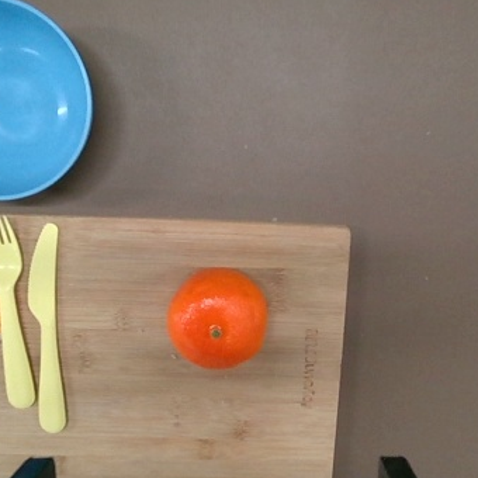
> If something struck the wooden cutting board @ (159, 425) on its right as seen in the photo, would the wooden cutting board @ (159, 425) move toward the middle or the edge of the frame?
the edge
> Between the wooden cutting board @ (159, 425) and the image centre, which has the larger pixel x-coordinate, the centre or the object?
the centre
